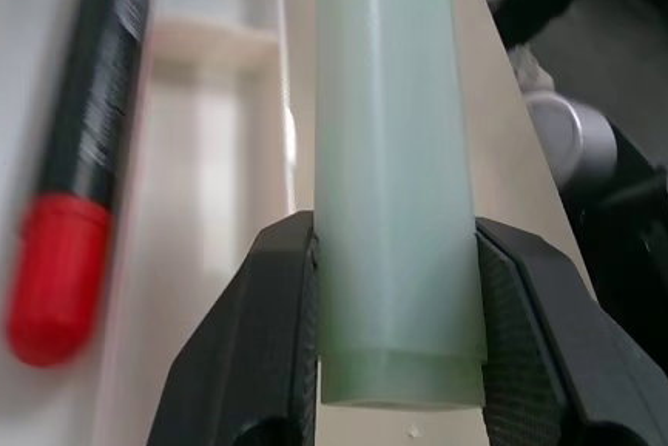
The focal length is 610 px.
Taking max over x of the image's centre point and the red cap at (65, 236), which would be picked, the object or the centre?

The centre.

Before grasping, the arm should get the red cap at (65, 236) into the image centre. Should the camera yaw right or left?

Left.

